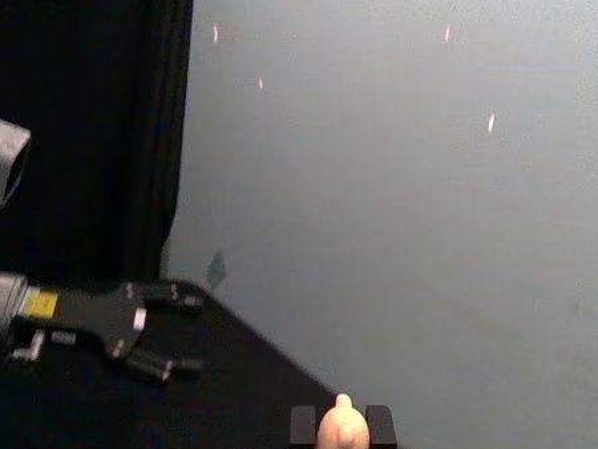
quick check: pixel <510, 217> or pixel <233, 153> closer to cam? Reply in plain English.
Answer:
It's pixel <510, 217>.
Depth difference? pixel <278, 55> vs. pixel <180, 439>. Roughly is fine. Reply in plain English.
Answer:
Pixel <278, 55> is farther by 12 inches.
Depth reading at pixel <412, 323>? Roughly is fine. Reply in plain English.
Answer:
22 inches, roughly.
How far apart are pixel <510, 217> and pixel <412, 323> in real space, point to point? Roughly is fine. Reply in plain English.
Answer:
The distance is about 6 inches.
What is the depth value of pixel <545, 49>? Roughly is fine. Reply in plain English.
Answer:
18 inches or so.
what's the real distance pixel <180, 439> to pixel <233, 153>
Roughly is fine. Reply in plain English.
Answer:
Roughly 20 inches in a straight line.
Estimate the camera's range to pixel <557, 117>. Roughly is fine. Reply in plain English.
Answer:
Depth: 18 inches.
